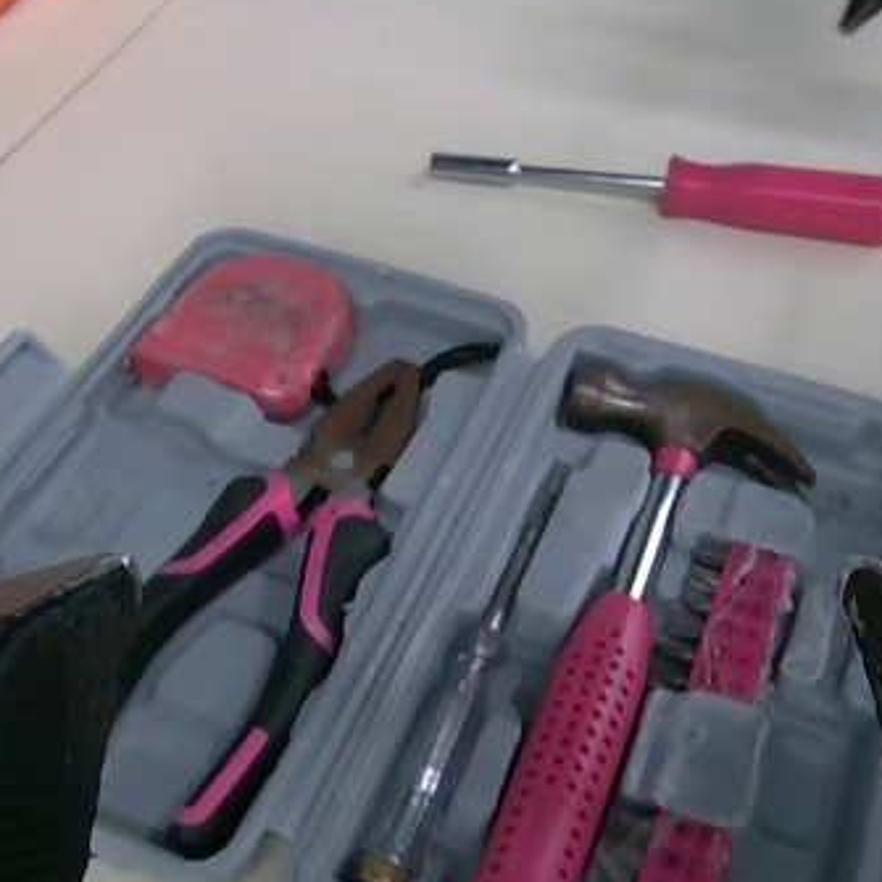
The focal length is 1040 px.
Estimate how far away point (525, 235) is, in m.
0.377
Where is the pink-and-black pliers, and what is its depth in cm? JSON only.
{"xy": [322, 491], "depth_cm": 28.8}
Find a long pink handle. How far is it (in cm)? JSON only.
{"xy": [864, 209], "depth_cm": 36.0}
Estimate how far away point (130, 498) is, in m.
0.295
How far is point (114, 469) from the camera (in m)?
0.301
